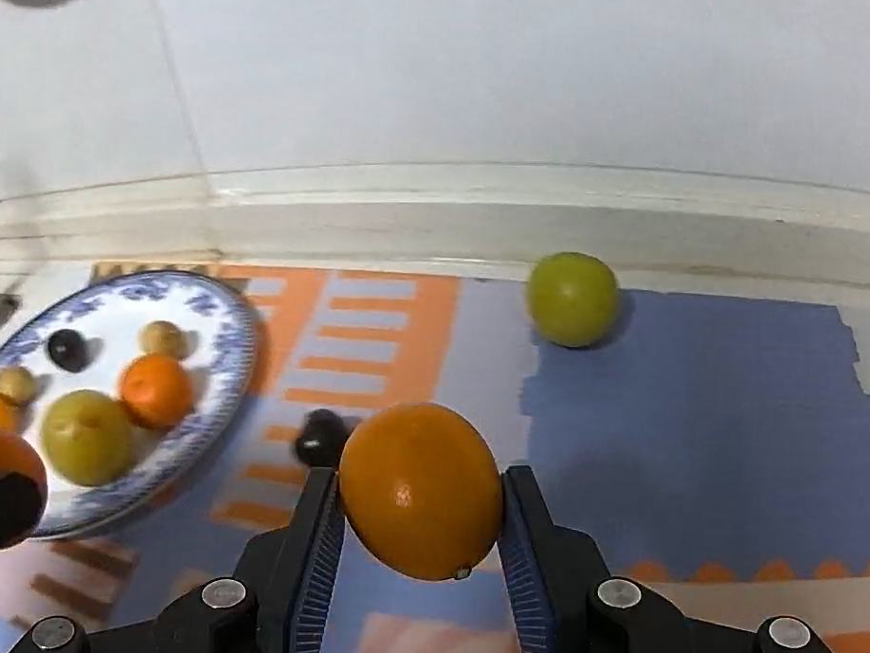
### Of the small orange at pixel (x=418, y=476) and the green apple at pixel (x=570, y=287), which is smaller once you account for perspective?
small orange

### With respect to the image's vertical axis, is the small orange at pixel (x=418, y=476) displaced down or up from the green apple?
down

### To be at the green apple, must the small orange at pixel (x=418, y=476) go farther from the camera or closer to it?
farther

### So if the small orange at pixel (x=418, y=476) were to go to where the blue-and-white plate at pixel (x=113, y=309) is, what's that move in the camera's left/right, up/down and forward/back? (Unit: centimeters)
left: 21.6, then up: 4.0, then forward: 26.8

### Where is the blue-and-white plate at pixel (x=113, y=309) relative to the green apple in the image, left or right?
left

